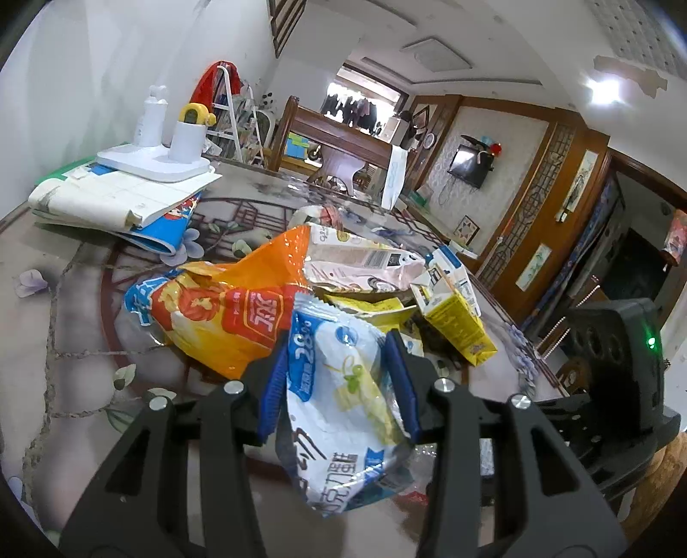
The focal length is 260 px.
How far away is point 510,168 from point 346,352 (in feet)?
10.63

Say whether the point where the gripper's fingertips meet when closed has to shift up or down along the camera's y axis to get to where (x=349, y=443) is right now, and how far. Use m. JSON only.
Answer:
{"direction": "down", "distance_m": 0.026}

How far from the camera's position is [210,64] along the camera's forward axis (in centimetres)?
68.8

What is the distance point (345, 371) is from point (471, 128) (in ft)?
13.35

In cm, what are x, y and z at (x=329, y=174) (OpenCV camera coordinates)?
(-3.7, -27.3, 72.8)

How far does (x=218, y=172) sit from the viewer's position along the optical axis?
482mm

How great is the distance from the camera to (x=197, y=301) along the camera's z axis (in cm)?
13.5

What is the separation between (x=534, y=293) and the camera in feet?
6.54

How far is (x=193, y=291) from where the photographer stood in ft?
0.46

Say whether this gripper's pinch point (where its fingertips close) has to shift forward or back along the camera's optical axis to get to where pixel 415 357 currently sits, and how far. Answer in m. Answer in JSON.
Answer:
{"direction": "back", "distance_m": 0.037}

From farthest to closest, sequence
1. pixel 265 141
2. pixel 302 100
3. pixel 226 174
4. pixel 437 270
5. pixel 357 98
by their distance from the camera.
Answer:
pixel 357 98 → pixel 302 100 → pixel 265 141 → pixel 226 174 → pixel 437 270

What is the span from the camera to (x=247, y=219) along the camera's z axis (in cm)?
35.6

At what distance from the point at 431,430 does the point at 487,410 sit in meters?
0.02

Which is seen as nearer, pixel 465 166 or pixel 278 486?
pixel 278 486

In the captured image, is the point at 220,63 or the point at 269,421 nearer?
the point at 269,421

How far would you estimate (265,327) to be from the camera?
14.0cm

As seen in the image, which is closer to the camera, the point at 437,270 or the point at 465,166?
the point at 437,270

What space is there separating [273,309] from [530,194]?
9.375ft

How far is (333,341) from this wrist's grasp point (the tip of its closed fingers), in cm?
2.8

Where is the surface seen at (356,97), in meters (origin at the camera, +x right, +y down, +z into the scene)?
(0.296, -3.573, 4.681)

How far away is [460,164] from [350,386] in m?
3.77

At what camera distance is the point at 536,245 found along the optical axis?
2.01 m

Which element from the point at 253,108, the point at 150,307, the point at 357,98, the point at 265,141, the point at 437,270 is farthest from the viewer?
the point at 357,98

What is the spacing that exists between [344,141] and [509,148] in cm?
286.1

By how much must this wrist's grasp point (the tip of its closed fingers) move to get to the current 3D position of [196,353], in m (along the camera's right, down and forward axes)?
(-0.085, 0.015, 0.002)

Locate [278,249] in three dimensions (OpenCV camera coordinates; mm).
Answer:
(-38, -11, 152)

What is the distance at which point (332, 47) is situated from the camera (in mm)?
2525
